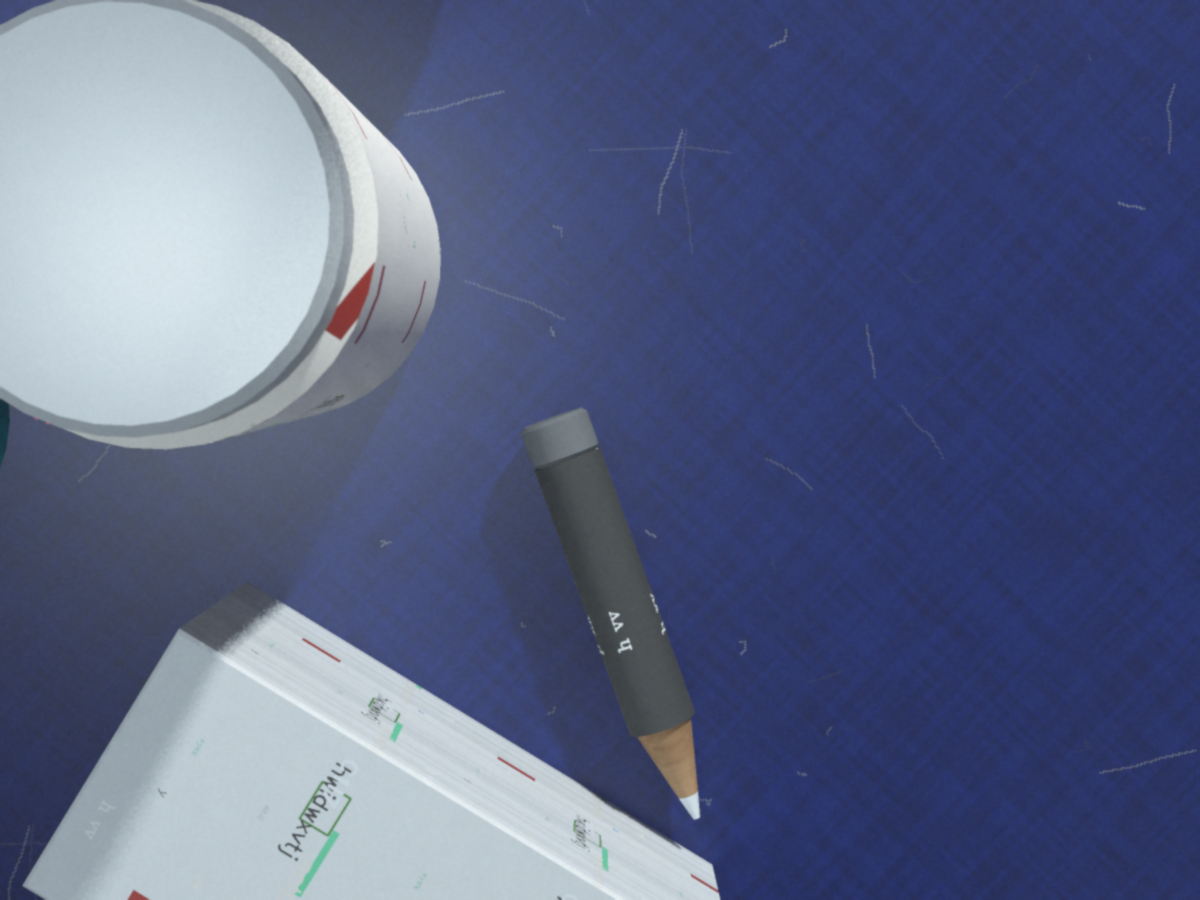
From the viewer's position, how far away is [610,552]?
0.387 m

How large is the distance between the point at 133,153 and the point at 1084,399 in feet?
0.790

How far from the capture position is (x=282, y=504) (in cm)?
40.2

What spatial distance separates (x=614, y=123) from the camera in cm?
39.7

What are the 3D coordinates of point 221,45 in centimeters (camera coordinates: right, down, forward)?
(-5.8, -6.2, 25.6)

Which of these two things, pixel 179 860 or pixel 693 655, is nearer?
pixel 179 860

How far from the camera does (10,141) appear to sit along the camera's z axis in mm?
256

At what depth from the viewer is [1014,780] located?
0.408 meters

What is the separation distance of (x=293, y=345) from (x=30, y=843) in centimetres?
20.7

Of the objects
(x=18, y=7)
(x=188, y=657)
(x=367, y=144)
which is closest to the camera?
(x=367, y=144)

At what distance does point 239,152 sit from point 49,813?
0.217 metres

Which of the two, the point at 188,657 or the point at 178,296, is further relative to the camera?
the point at 188,657

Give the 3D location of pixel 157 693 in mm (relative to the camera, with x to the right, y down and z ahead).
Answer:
(-90, 49, 336)

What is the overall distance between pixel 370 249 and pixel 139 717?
12.0 cm

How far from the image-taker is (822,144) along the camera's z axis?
39.7cm

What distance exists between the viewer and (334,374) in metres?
0.294

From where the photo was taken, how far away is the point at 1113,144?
398 mm

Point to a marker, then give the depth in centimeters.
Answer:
[616, 594], 38.7 centimeters
